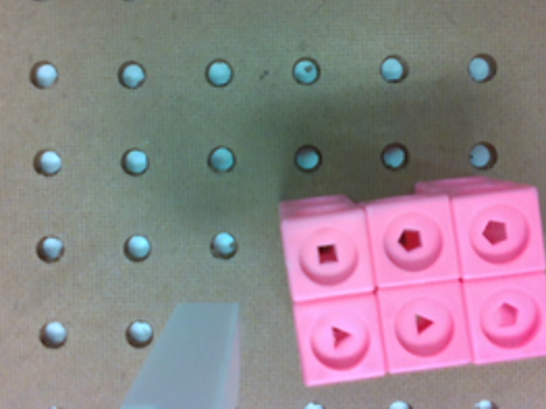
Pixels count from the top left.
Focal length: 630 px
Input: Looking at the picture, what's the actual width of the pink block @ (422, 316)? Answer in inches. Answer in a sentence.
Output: My estimate is 0.8 in.
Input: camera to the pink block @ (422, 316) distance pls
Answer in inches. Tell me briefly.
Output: Somewhere near 5.8 in.
